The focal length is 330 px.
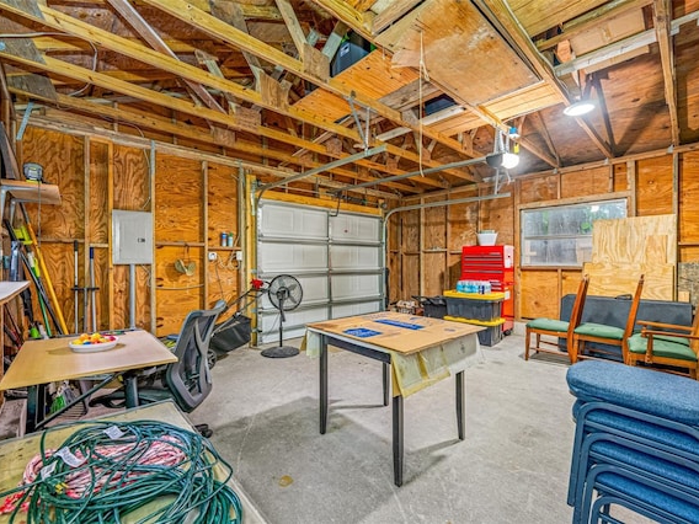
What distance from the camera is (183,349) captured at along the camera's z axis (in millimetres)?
2127

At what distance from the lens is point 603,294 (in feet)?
15.8

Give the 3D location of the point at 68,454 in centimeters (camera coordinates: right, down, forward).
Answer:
(-84, 58, 98)

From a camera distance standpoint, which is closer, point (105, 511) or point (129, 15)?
point (105, 511)

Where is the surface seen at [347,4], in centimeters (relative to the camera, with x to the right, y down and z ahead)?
(-2, -154, 200)

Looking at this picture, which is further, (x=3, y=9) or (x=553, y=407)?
(x=553, y=407)

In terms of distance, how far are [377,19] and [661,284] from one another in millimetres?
4989

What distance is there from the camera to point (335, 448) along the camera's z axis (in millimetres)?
2353

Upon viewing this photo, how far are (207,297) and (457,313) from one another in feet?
12.7

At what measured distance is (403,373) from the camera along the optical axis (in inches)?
73.3

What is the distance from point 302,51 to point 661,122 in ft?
15.7

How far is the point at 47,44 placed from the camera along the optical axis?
271cm

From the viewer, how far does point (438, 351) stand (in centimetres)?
212

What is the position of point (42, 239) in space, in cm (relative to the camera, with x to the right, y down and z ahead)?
(-340, -25, 361)

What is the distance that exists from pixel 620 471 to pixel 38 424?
266 centimetres

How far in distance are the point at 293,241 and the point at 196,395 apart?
3687mm

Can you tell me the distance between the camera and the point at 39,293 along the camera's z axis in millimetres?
3203

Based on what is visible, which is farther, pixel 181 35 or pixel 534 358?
pixel 534 358

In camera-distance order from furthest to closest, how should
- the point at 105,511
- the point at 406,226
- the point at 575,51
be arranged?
the point at 406,226 → the point at 575,51 → the point at 105,511

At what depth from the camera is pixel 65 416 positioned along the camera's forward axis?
2466 millimetres

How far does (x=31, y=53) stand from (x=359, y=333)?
327 cm

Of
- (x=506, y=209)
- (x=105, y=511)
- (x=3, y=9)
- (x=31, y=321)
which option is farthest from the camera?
(x=506, y=209)

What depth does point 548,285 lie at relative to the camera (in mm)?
5700
